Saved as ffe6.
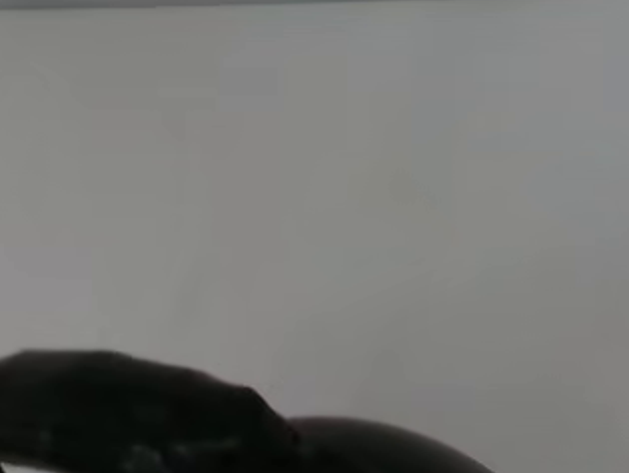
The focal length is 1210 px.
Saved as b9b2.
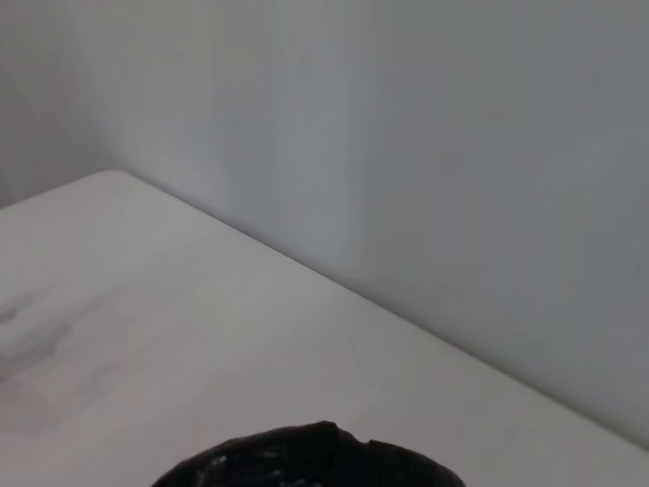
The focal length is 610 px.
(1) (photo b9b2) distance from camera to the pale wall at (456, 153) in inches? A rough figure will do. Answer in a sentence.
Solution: It's 16 in away.
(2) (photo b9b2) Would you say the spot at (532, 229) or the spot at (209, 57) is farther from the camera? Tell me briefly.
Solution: Probably the spot at (209, 57).
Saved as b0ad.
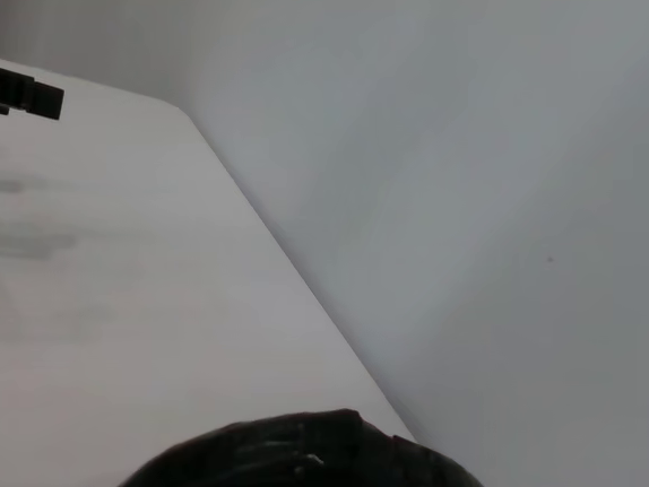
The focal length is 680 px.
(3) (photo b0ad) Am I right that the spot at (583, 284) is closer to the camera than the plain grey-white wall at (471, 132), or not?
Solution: yes
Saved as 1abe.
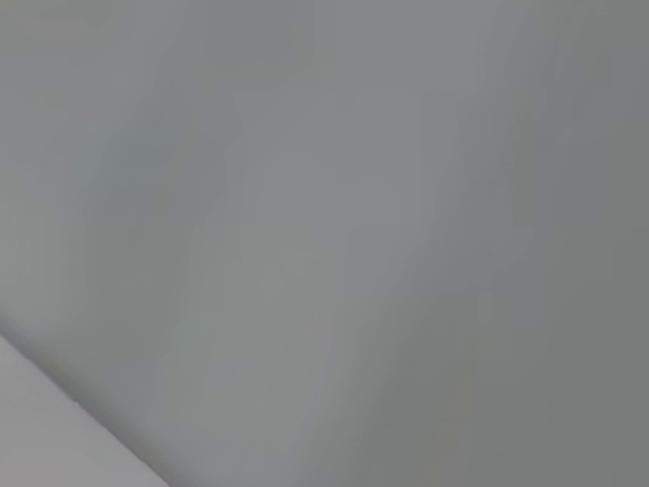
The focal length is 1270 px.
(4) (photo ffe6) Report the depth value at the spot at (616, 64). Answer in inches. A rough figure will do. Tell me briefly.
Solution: Around 17 in.
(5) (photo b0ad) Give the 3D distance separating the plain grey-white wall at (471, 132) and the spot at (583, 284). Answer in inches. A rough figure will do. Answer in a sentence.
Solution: It comes to 5 in.
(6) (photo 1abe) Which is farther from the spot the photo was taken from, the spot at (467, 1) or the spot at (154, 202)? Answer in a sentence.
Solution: The spot at (154, 202) is further away.
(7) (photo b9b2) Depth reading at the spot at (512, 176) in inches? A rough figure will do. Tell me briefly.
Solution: 15 in, roughly.
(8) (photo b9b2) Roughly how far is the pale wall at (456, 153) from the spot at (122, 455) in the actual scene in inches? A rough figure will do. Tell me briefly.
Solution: 12 in
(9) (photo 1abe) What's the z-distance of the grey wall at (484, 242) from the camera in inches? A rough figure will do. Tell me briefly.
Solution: Somewhere near 18 in.
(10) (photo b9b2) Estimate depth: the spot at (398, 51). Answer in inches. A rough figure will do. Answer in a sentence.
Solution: It's 16 in away.
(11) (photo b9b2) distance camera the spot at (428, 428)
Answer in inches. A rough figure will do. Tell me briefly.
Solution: Approximately 17 in.
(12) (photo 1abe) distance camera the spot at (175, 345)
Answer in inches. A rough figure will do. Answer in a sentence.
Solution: I'd estimate 22 in.
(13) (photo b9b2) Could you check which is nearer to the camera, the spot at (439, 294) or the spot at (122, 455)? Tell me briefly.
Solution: The spot at (122, 455), I think.
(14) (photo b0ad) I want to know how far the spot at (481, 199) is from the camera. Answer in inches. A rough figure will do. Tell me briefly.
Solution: Estimated at 18 in.
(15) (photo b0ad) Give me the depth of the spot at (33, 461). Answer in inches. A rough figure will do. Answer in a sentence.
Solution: The depth is 13 in.
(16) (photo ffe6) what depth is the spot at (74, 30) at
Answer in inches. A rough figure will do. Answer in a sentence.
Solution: It's 22 in away.
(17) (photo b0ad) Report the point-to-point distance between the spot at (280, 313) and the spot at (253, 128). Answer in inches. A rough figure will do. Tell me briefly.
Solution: 9 in or so.
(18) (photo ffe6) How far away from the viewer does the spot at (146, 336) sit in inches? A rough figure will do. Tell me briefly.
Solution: Approximately 16 in.
